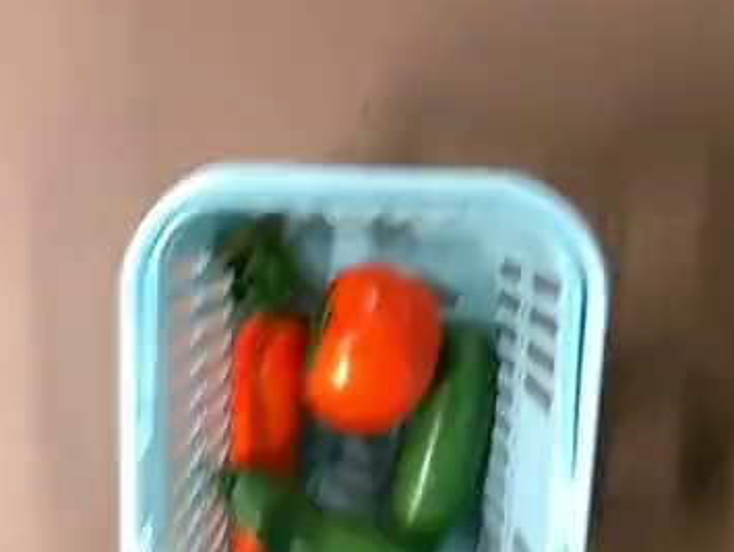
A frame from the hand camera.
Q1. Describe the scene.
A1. A light blue plastic basket with slotted sides sits on a plain brown surface. Inside are a round orange-red item that looks like a tomato, a longer red-orange item with something leafy and green near its top, and smooth green vegetables. The image is somewhat blurry.

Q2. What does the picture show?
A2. A blurry view from above of red and green vegetables in a light blue plastic basket on a brown surface.

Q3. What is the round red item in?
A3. A light blue plastic basket

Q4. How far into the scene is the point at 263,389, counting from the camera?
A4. About 446 mm.

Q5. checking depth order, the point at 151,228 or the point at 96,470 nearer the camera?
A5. The point at 151,228 is closer.

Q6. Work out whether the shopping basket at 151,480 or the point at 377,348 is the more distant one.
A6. The point at 377,348, by depth.

